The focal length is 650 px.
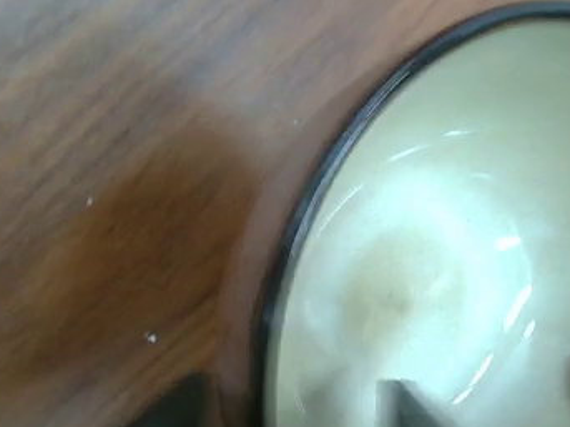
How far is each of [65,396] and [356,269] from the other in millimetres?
99

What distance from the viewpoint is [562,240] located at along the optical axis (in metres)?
0.162

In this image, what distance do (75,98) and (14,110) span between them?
1.6cm

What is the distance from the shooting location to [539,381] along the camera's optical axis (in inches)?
6.62

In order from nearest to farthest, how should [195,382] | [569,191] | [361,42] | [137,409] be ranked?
[195,382] → [569,191] → [137,409] → [361,42]

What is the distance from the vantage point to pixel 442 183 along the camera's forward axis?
0.502 feet

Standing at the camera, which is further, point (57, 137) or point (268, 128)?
point (268, 128)

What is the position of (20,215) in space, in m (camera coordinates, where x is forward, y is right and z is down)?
(0.179, -0.071, 0.001)

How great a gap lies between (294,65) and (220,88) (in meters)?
0.029

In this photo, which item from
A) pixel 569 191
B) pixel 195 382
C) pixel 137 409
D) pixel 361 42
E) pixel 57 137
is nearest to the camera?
pixel 195 382

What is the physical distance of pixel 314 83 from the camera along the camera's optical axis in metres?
0.227

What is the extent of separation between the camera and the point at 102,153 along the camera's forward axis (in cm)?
19.0

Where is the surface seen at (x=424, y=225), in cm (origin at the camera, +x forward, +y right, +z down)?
(15.8, 3.4, 0.3)

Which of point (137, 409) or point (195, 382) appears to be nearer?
point (195, 382)

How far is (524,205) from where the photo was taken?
6.27 inches

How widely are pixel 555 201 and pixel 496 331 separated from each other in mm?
39

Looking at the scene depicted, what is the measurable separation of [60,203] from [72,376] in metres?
0.051

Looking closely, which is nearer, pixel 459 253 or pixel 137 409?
pixel 459 253

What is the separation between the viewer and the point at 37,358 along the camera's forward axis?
185mm

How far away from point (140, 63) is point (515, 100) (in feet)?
0.355

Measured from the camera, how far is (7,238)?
0.178 metres

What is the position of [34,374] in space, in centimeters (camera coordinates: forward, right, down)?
(18.5, -7.1, 4.6)

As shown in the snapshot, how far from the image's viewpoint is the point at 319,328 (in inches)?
5.88
